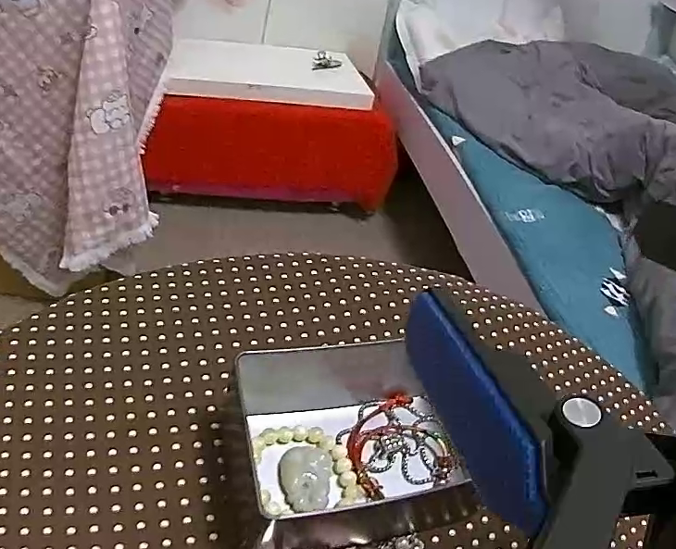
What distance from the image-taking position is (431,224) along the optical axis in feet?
5.804

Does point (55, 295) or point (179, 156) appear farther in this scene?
point (179, 156)

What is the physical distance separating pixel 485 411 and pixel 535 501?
20 millimetres

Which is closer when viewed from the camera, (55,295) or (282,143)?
(55,295)

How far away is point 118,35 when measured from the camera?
2.574ft

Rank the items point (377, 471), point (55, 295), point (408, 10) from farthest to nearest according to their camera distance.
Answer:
point (408, 10) → point (55, 295) → point (377, 471)

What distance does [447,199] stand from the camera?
1323mm

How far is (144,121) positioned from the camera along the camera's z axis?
1252 millimetres

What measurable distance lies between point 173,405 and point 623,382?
347 millimetres

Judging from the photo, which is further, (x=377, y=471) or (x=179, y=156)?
(x=179, y=156)

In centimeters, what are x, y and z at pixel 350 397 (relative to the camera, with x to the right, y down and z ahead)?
(1.0, 7.6, 34.8)

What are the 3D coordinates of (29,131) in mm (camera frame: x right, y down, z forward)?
(-526, -234, 854)

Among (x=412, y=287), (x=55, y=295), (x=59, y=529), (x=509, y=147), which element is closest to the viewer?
(x=59, y=529)

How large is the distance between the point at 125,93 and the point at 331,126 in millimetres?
700

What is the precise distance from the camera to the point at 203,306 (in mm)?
388

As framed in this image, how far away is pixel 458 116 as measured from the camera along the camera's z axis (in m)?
1.362

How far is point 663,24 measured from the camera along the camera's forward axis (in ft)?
6.083

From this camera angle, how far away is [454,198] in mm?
1295

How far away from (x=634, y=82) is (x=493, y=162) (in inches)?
24.05

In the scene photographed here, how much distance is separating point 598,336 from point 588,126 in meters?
0.557

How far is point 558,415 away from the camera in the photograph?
8.3 cm

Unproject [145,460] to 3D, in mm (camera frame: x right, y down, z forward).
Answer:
(-98, 107, 293)

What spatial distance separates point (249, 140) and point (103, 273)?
50.9 cm
